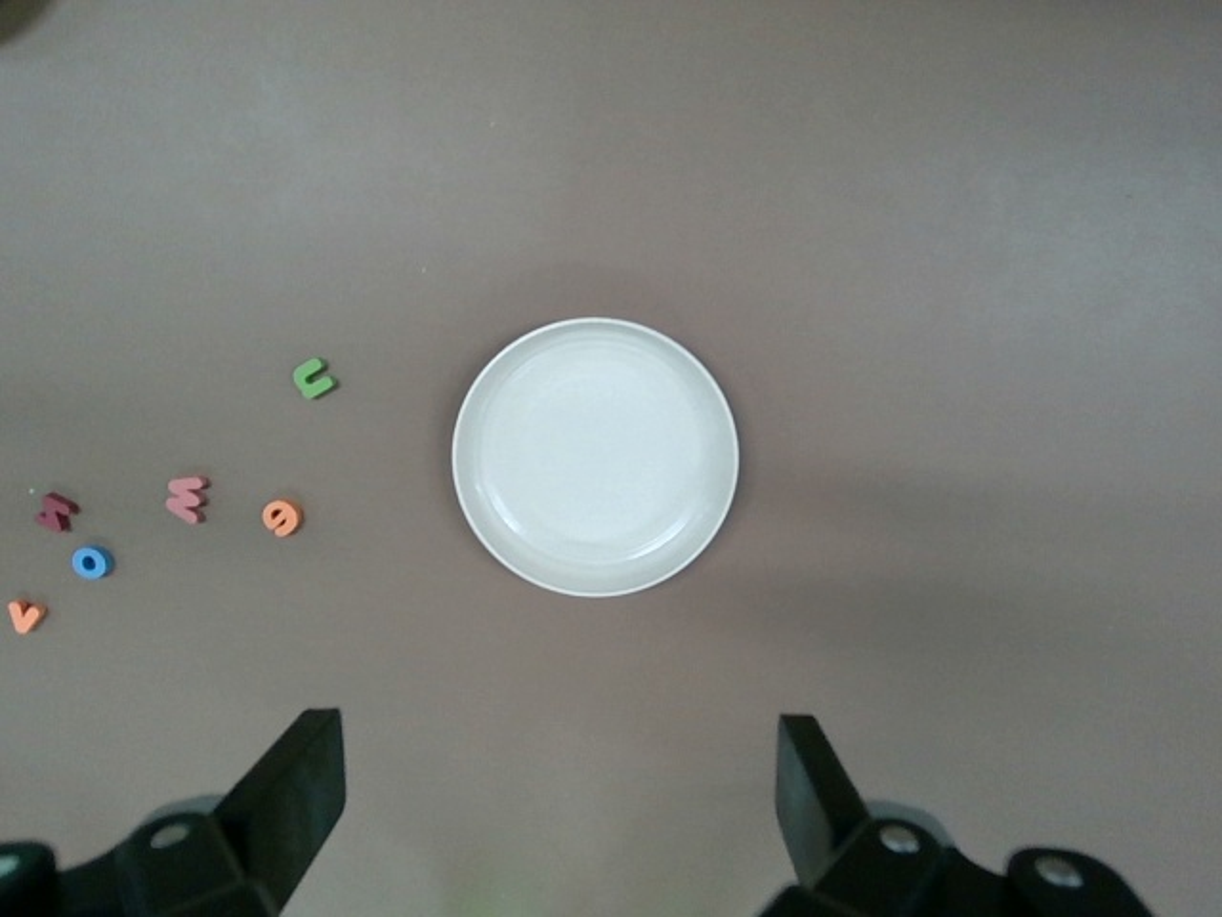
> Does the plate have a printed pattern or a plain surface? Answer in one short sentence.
The plate has a plain surface with no printed pattern.
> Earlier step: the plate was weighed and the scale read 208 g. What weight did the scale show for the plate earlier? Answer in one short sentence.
The scale showed 208 g for the plate.
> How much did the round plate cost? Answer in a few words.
Can't tell from the photo.
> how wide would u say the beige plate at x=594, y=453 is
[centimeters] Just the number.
20.0
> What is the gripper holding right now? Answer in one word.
Nothing
